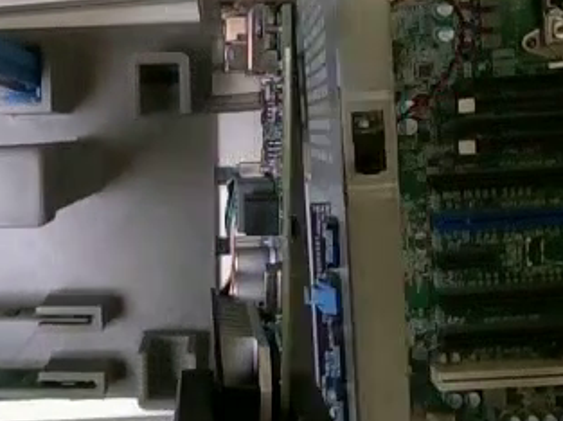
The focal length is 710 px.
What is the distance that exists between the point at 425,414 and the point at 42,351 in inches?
8.30

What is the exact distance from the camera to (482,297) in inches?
15.10

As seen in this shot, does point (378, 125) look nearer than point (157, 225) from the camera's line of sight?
Yes

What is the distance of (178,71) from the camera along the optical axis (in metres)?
0.35

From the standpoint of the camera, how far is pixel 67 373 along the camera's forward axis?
1.211 feet

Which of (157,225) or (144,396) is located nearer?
(144,396)

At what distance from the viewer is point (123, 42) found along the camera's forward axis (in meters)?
0.38

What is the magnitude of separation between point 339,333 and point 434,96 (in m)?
0.17

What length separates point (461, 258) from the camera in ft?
1.25

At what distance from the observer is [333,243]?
24.4 centimetres

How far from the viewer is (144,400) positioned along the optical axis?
35.6 centimetres

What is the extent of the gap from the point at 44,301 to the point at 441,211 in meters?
0.22

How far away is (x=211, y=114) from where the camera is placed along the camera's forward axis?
0.39 metres

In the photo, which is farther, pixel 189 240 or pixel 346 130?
pixel 189 240

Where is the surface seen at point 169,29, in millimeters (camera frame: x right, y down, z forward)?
(-61, -98, 378)

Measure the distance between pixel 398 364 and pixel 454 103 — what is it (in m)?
0.18

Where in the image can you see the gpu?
[250, 288]

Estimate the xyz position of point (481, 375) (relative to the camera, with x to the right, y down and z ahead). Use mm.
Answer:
(101, 84, 379)
